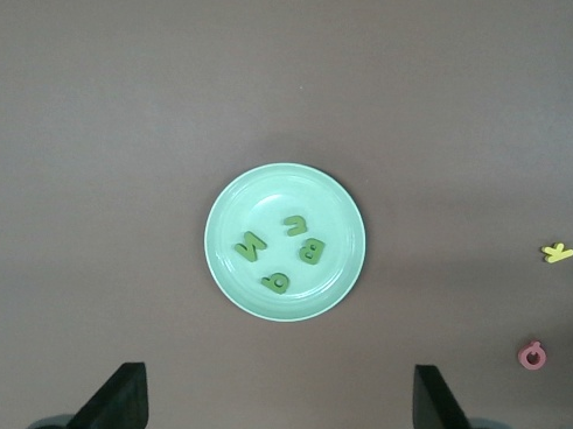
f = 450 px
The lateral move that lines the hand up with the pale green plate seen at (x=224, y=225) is 9.6 centimetres to the left.
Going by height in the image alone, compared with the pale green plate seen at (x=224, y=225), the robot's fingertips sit lower.
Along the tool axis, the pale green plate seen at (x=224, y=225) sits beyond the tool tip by 41.3 centimetres.
